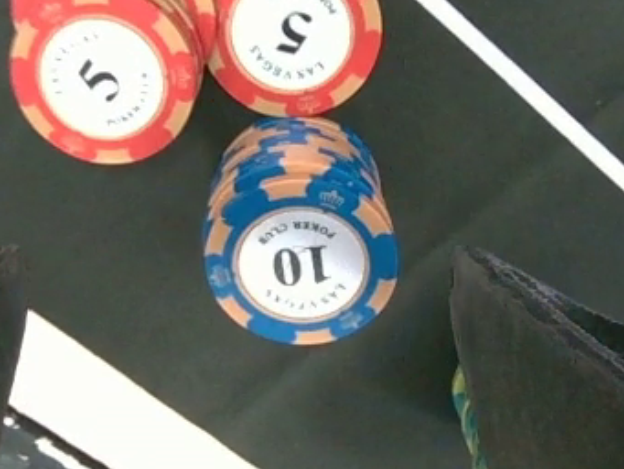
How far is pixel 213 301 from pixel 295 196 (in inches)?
2.53

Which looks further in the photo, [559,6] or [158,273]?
[158,273]

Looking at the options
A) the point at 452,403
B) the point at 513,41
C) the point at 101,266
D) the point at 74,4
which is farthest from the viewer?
the point at 452,403

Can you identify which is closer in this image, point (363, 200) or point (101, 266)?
point (363, 200)

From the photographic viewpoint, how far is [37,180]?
194mm

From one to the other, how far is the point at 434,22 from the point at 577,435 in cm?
10.3

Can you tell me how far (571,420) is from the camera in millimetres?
98

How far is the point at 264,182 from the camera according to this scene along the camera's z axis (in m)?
0.157

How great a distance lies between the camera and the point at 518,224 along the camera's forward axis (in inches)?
7.80

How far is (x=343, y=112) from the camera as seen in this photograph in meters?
0.184

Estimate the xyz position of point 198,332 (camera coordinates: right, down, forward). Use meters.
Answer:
(-0.031, 0.026, 0.216)

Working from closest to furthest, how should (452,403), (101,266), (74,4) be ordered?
(74,4) < (101,266) < (452,403)

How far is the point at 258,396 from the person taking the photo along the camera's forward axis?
0.226 m

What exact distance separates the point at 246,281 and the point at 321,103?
45mm

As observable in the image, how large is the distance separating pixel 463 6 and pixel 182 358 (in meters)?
0.118

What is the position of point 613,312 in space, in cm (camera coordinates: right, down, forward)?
(7.6, 1.9, 21.0)

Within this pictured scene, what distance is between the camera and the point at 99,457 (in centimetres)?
23.9

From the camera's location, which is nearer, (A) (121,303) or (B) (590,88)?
(B) (590,88)

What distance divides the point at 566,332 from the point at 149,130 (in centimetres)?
9.8

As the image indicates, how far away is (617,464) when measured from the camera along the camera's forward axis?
0.287 ft

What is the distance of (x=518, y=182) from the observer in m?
0.192

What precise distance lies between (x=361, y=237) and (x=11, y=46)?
9.2 cm

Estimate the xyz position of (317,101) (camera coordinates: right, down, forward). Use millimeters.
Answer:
(1, -30, 179)
